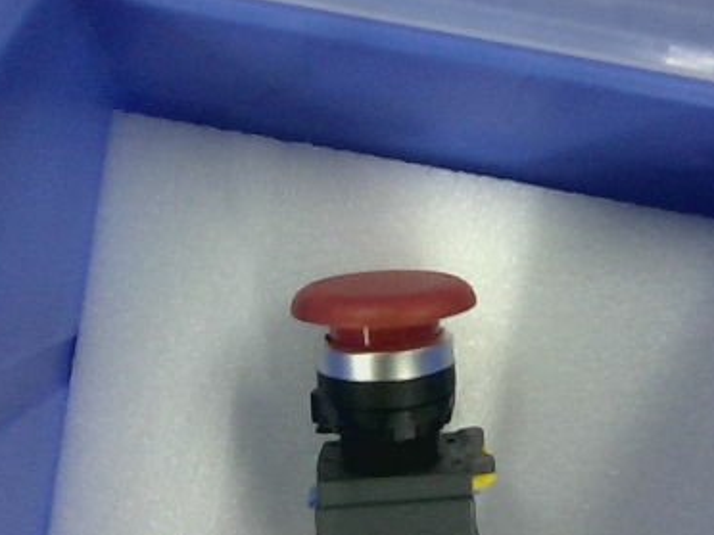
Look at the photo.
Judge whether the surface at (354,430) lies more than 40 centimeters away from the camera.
No
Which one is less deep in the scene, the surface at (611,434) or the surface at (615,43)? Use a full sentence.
In the depth comparison of the surface at (611,434) and the surface at (615,43), the closer one is the surface at (615,43).
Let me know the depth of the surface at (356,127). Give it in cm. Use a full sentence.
Looking through the camera, the surface at (356,127) is about 19.9 centimeters away.
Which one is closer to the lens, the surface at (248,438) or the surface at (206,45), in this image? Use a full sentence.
In this photo, of the surface at (248,438) and the surface at (206,45), the one closer to the camera is the surface at (206,45).
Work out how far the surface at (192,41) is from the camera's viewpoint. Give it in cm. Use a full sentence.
From the lens, the surface at (192,41) is about 17.7 centimeters away.
